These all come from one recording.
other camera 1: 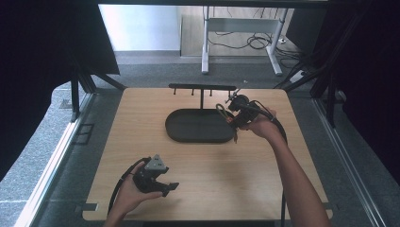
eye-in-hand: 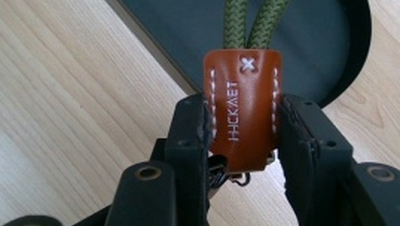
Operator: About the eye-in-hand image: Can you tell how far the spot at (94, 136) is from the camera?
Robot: 25.0 cm
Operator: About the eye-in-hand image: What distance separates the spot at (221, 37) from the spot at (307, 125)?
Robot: 19.0 cm
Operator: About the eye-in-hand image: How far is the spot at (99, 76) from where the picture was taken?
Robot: 25.3 cm
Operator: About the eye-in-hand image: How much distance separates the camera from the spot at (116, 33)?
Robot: 25.6 cm
